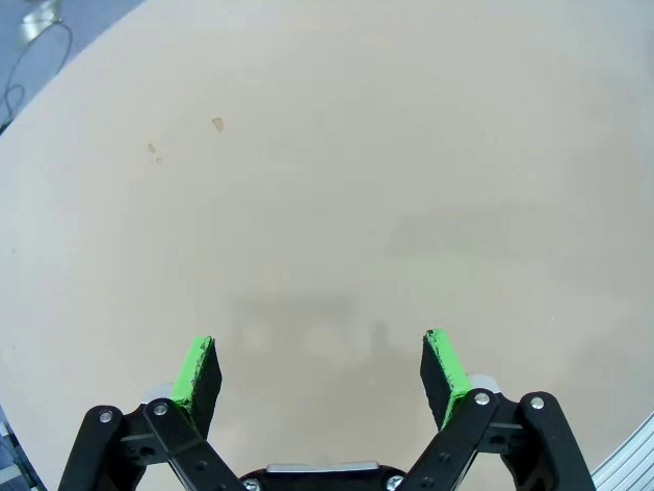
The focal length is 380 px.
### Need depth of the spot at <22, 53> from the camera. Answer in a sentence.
Looking through the camera, the spot at <22, 53> is about 111.0 centimetres away.

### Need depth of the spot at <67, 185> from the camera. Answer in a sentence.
Looking through the camera, the spot at <67, 185> is about 27.5 centimetres away.

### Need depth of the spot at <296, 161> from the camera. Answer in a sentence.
Looking through the camera, the spot at <296, 161> is about 26.6 centimetres away.

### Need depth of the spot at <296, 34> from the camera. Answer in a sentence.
Looking through the camera, the spot at <296, 34> is about 27.9 centimetres away.

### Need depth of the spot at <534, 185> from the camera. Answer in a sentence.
Looking through the camera, the spot at <534, 185> is about 25.4 centimetres away.

